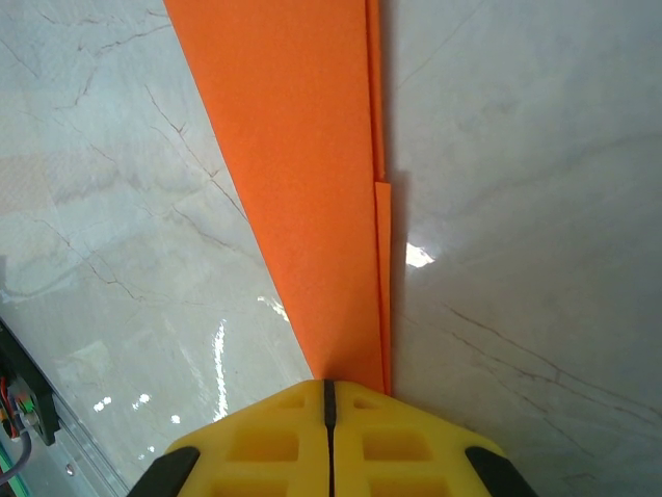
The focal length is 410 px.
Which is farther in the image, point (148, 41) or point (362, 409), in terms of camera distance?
point (148, 41)

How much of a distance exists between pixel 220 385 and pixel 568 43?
12.2cm

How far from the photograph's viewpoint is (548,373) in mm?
62

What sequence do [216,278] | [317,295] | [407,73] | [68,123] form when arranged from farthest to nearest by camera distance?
[68,123] → [216,278] → [317,295] → [407,73]

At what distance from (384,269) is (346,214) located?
0.039 ft

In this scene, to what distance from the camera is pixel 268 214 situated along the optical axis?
0.085 m

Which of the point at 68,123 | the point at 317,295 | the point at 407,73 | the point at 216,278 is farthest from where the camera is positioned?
the point at 68,123

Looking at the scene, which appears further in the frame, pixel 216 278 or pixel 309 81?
pixel 216 278

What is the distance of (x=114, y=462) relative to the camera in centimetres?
24.4

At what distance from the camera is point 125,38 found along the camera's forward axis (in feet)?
0.336

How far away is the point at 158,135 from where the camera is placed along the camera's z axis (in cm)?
10.7

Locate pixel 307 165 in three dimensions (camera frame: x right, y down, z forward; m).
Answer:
(-0.004, -0.015, 0.075)

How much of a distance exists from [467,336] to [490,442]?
17 mm

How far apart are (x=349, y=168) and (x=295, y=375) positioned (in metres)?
0.057

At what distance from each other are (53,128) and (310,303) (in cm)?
12.7

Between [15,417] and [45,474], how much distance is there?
14.0cm

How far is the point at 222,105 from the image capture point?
8.3cm

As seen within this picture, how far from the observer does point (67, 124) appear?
0.455ft

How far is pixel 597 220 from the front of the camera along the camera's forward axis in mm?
52

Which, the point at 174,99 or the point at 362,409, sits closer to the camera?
the point at 362,409

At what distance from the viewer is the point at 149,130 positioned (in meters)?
0.109

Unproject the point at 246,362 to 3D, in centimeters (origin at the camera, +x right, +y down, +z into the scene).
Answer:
(-2.4, 3.2, 11.4)

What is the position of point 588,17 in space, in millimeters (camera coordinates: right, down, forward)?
(29, -26, 46)
